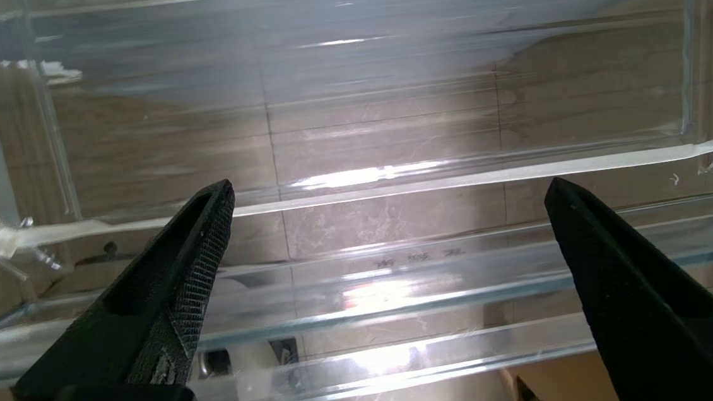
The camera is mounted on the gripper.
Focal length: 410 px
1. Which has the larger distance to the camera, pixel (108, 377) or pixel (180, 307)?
pixel (180, 307)
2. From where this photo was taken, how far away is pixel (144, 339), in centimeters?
~6.8 centimetres
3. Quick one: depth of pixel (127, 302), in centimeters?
~7.7 centimetres
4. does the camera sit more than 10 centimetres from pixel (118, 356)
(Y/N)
N
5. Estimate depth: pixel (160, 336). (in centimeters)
~7.2 centimetres
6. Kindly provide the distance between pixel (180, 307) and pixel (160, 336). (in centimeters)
~1.0 centimetres
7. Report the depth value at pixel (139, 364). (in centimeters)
~6.5 centimetres
